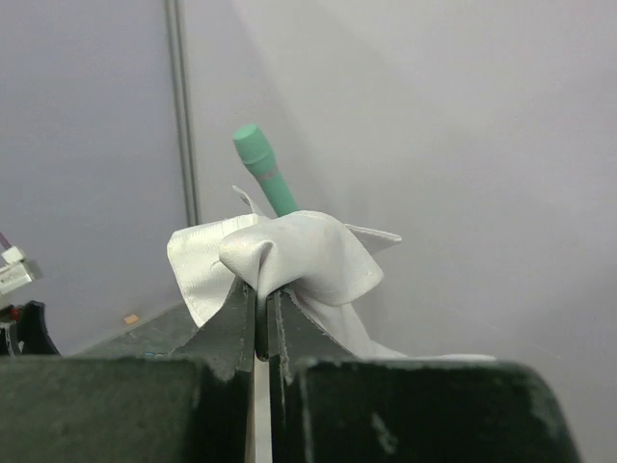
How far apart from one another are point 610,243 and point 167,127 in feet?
2.79

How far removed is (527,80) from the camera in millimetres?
523

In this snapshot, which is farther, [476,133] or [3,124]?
[3,124]

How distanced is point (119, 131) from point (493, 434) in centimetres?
96.6

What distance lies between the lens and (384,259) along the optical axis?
73.8cm

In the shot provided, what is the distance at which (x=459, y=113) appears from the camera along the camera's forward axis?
58.4cm

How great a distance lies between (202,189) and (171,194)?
80 millimetres

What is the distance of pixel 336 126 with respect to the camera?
0.72m

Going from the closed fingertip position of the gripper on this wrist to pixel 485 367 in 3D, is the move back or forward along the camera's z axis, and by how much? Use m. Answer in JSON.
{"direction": "back", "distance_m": 0.113}

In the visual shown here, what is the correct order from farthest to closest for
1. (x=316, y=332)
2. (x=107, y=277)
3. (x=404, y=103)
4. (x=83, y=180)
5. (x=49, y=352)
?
(x=107, y=277) > (x=83, y=180) > (x=404, y=103) > (x=49, y=352) > (x=316, y=332)

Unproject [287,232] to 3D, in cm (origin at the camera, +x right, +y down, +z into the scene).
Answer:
(-0.7, 0.0, 13.3)

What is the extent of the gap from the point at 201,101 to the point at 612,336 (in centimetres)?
84.4

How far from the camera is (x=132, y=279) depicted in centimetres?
100.4

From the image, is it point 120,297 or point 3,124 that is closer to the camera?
point 3,124

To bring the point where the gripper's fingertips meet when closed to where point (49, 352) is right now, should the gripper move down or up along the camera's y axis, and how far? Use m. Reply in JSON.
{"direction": "down", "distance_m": 0.137}

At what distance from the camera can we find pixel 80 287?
0.90 metres

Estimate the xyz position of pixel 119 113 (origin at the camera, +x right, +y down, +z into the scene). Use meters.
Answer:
(-0.406, -0.253, 0.855)

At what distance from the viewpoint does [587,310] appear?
21.88 inches

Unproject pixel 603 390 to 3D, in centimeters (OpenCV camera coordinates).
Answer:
(37.7, 20.4, 57.2)

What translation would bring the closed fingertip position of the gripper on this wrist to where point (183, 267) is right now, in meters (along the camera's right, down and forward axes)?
(-0.033, -0.003, 0.011)

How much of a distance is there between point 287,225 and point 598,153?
50.0cm

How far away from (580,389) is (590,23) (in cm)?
45.1

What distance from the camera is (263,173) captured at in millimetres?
561

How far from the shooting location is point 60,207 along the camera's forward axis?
32.18 inches

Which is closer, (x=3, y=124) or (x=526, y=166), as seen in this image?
(x=526, y=166)

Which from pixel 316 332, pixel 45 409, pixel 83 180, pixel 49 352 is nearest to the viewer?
pixel 45 409

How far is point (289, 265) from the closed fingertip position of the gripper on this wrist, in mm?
25
